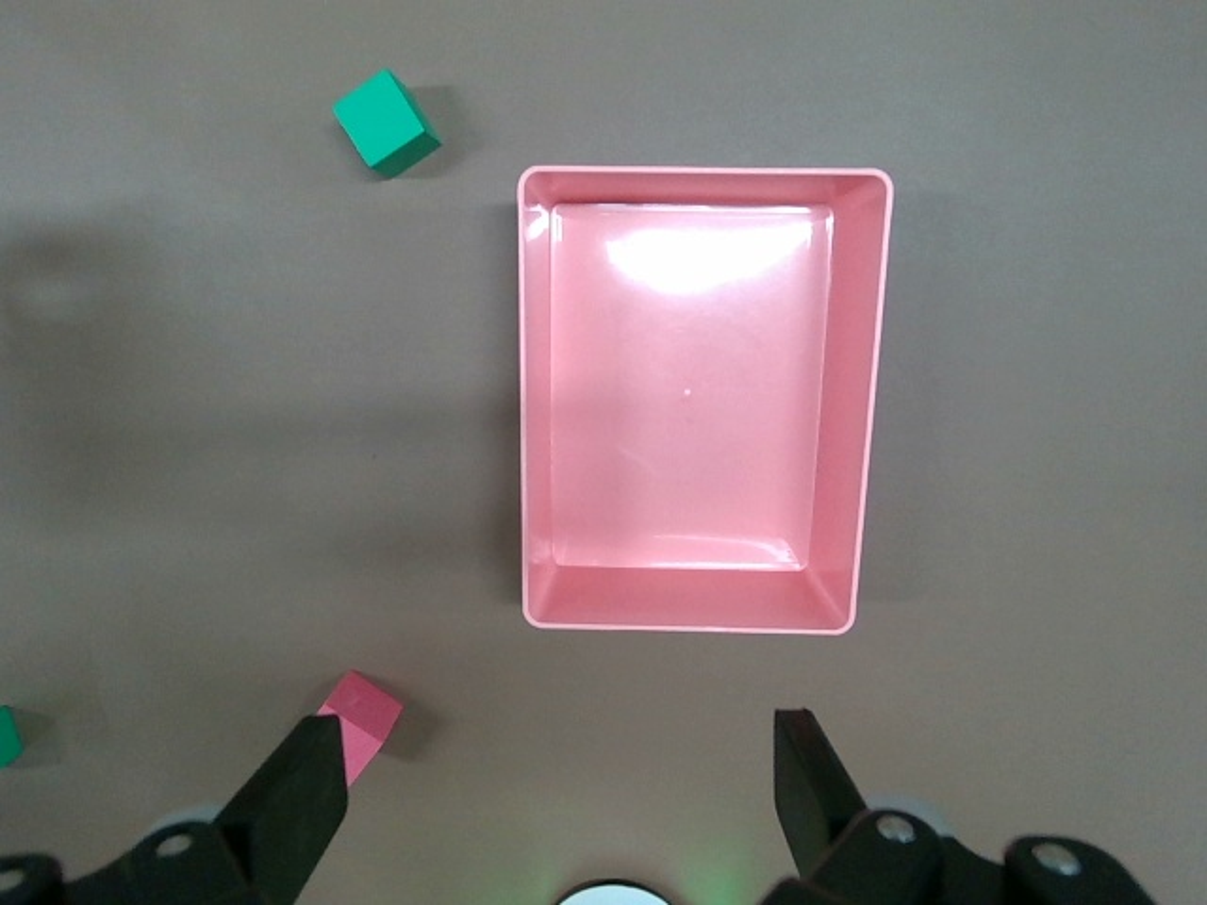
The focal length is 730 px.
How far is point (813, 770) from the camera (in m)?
0.122
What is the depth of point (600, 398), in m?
0.600
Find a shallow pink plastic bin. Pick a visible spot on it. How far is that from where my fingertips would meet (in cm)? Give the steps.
Where the fingertips would meet: pixel (559, 721), depth ≈ 16.4 cm
Shallow pink plastic bin: pixel (860, 394), depth ≈ 51.0 cm
Forward = object depth − fingertip depth = 51.0 − 16.4 = 34.6 cm
Right of the fingertips ≈ 18.8 cm
Down from the fingertips ≈ -10.2 cm
Total distance = √(forward² + right² + down²) = √(34.6² + 18.8² + (-10.2)²) = 40.7 cm
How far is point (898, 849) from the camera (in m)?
0.099
